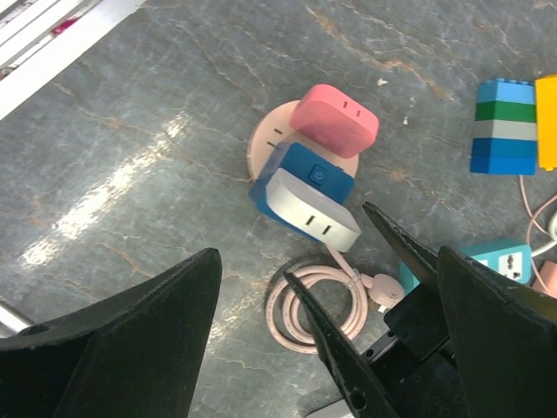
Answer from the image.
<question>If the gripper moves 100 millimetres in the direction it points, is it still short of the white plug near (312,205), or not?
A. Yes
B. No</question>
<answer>B</answer>
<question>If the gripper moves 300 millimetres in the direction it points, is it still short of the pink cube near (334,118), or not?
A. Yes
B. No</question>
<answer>B</answer>
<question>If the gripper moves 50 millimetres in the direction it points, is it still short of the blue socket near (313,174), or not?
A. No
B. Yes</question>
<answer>B</answer>
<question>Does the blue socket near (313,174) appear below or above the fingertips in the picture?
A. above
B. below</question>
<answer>A</answer>
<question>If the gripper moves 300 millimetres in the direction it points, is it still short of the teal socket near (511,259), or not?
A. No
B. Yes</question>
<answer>A</answer>
